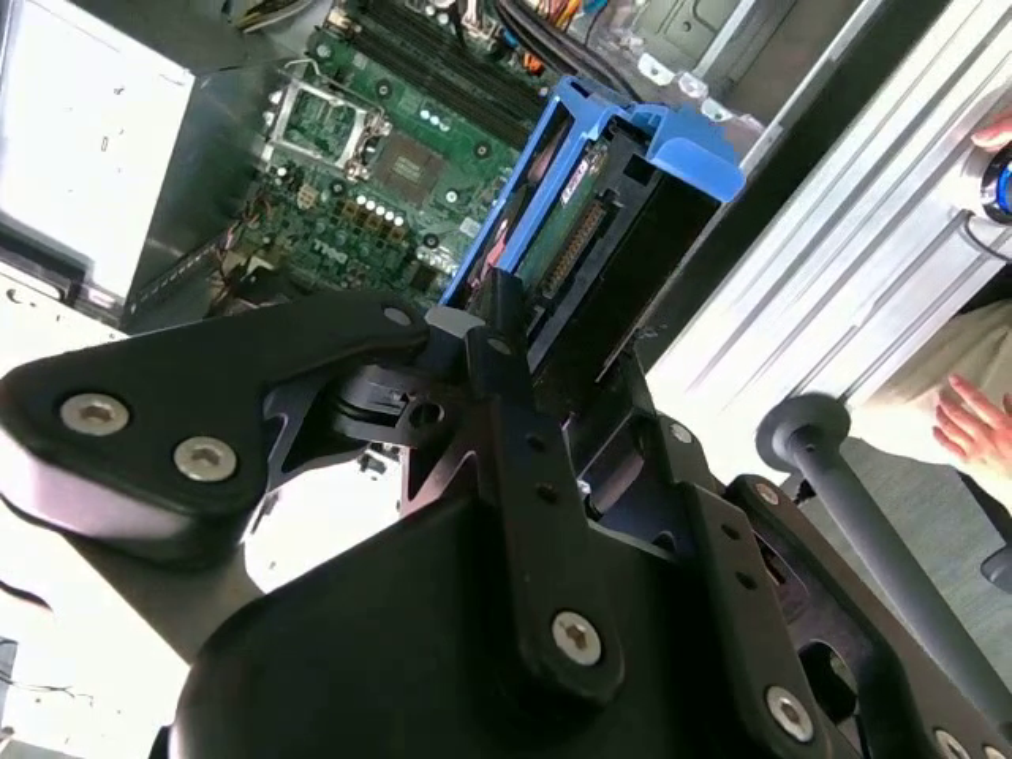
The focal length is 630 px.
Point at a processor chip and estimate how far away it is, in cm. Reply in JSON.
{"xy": [408, 166], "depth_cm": 43.3}
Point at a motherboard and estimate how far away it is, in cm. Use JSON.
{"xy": [405, 117], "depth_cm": 41.8}
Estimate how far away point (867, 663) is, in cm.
9.0
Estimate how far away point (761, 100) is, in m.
0.36
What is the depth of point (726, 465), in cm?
57.6
